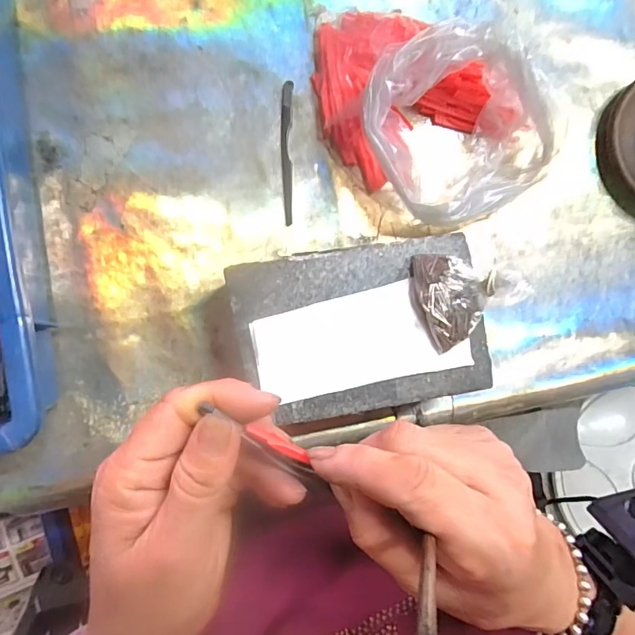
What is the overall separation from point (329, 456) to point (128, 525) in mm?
84

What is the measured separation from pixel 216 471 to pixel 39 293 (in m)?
0.20

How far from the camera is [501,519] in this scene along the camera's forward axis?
0.17 m

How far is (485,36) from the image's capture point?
0.28 metres

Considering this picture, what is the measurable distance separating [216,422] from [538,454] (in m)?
0.34

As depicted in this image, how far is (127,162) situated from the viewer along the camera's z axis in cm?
31.5

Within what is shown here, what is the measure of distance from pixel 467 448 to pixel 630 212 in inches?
11.45

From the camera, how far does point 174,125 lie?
32.2 centimetres

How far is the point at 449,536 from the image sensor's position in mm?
162

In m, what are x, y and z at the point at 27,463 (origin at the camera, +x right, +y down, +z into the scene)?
(-0.192, 0.097, 0.299)

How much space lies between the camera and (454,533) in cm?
16.1

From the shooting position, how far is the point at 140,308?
1.024 ft

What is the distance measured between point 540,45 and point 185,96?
0.926 ft

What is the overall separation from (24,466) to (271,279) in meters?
0.21

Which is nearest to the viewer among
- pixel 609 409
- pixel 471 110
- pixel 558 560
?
pixel 558 560

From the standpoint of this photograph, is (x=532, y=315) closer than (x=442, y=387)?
No

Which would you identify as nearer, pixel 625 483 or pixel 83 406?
pixel 83 406

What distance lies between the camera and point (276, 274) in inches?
10.50

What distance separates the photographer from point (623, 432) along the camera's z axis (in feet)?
2.97

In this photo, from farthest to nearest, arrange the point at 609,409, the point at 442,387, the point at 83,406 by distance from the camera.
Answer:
the point at 609,409
the point at 83,406
the point at 442,387

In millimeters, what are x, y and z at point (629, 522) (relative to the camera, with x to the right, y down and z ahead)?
(152, 99, 220)

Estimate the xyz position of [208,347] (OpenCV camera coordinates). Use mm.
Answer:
(-76, 21, 317)

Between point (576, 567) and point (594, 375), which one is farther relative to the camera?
point (594, 375)
